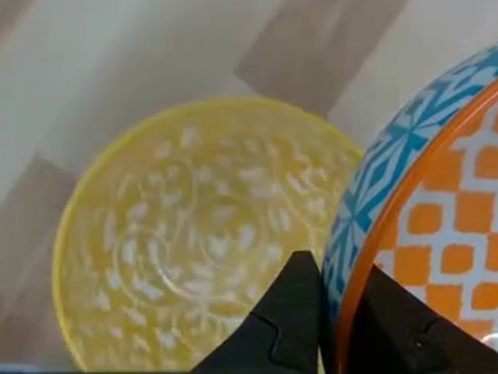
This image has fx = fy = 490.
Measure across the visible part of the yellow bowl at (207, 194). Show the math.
Physical size: about 10.0 cm
Opposite edges: (63, 331), (316, 116)
Size in the image = sqrt((316 - 63)^2 + (331 - 116)^2) = 332 px
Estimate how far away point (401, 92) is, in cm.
24.4
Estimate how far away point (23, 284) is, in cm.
19.9
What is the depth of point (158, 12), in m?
0.200
